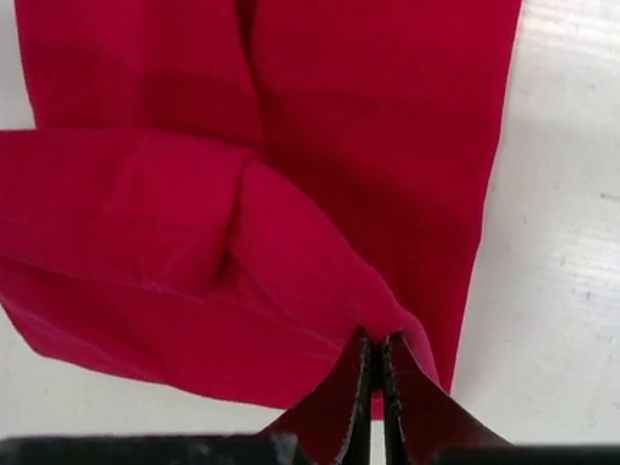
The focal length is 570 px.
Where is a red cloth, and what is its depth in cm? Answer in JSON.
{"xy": [247, 182], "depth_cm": 17.4}
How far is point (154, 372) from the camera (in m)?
0.25
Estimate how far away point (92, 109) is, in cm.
24.1
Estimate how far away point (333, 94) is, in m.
0.23
